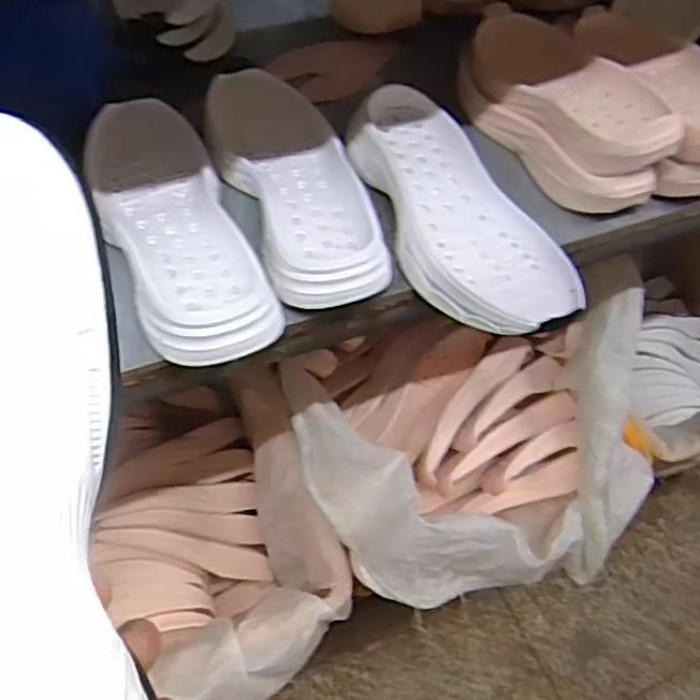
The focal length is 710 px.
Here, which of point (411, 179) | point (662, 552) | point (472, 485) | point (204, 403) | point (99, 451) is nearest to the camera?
point (99, 451)

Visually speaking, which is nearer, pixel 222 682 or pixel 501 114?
pixel 501 114

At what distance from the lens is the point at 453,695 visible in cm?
128.5

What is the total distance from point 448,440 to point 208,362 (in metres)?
0.472

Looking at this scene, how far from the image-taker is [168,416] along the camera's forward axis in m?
1.109

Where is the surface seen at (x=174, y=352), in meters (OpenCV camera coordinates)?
(-0.128, 0.002, 0.516)

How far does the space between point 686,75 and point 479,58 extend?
0.667 feet

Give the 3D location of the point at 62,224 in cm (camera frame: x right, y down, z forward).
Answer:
(-7.3, -3.2, 18.1)

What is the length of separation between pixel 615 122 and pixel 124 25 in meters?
0.479

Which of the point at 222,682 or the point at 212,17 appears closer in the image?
the point at 212,17

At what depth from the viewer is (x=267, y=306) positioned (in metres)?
0.523

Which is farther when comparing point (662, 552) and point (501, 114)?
point (662, 552)

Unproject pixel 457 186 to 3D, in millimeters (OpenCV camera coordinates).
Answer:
(98, -148, 640)

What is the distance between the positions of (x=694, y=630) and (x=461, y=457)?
0.812 meters

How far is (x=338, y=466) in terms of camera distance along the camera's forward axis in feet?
2.866

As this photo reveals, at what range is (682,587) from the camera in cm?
142.6

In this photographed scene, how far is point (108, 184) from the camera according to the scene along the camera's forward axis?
61.2 centimetres

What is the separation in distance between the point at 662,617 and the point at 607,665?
161mm

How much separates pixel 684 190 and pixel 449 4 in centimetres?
35.0

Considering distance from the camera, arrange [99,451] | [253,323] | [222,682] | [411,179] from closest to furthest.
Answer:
[99,451] < [253,323] < [411,179] < [222,682]

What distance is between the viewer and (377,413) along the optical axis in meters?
0.957

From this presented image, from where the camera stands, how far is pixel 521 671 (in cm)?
130.9

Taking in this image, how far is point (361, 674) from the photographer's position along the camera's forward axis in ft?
4.273
